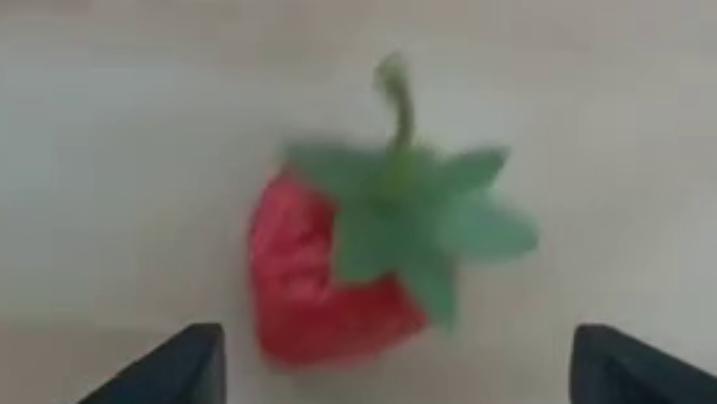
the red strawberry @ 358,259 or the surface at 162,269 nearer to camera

the red strawberry @ 358,259

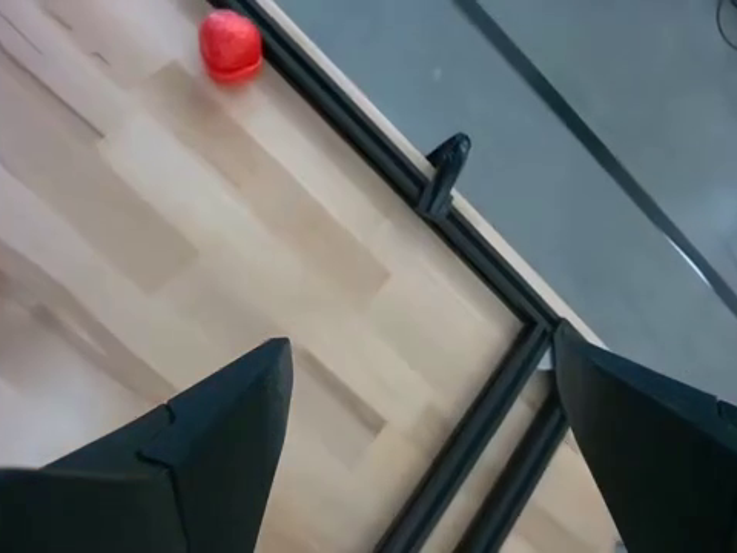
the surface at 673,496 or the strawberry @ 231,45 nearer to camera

the surface at 673,496

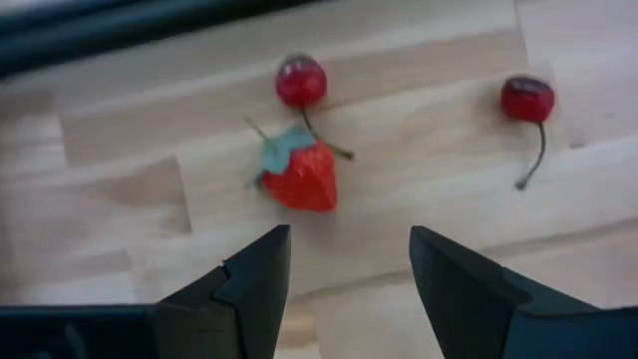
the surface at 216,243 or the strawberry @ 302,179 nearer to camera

the strawberry @ 302,179

